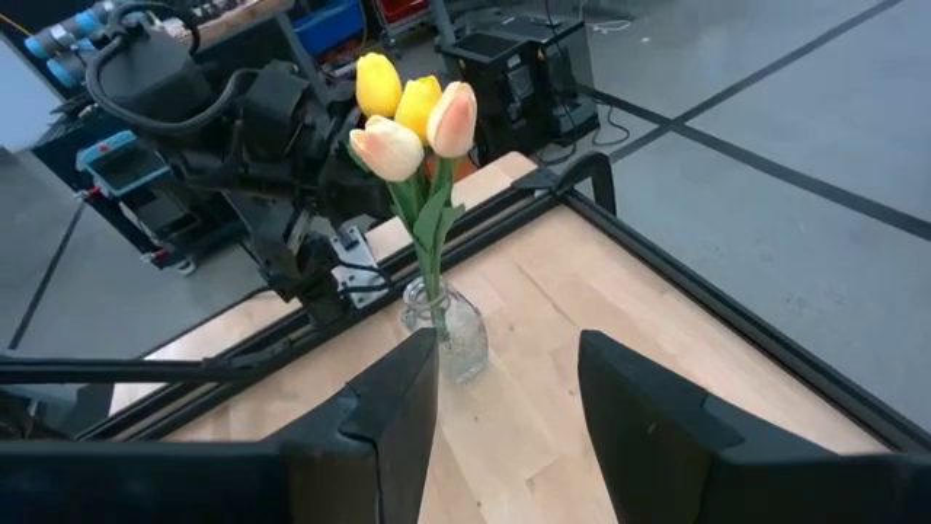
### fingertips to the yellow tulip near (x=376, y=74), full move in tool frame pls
0.073 metres left, 0.064 metres up and 0.249 metres forward.

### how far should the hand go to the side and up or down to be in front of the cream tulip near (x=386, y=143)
0.060 metres left and 0.024 metres up.

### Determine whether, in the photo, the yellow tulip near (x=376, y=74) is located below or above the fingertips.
Above.

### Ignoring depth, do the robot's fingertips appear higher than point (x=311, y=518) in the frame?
Yes.

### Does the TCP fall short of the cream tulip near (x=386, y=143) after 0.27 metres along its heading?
No.

